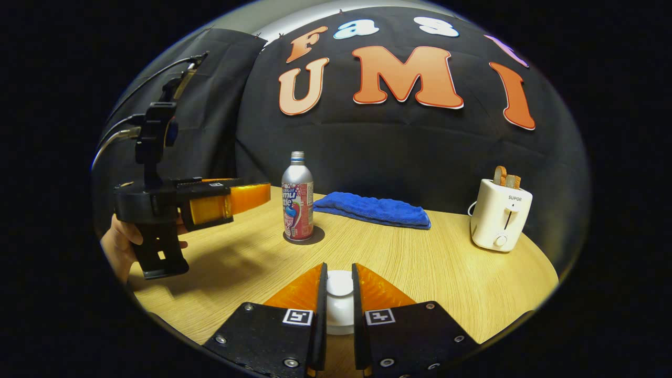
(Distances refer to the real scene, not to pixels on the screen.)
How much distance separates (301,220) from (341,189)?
34.4 cm

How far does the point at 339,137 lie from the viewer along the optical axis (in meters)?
0.58

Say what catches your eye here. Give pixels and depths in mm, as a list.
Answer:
- teacup lid (339, 302): 96 mm
- table (445, 262): 243 mm

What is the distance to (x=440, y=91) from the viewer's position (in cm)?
34.4

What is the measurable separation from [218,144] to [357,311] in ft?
3.46

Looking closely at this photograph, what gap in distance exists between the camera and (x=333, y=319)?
80mm

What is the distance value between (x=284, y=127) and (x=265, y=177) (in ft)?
1.07

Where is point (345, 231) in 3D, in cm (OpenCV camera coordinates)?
(2.0, 10.5, 39.4)

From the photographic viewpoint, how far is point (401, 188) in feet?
1.75

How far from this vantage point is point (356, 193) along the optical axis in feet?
2.04

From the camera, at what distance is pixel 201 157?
651 mm

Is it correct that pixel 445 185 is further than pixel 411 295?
Yes

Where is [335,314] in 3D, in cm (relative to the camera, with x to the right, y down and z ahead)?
(-0.2, 9.2, 8.4)

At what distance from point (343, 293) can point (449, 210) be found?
521 mm

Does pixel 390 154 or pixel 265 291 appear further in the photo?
pixel 390 154

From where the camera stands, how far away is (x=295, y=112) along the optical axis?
0.65m

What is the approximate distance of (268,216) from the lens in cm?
46.8

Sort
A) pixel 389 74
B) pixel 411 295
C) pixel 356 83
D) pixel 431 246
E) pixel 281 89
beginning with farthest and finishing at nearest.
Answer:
1. pixel 281 89
2. pixel 356 83
3. pixel 389 74
4. pixel 431 246
5. pixel 411 295
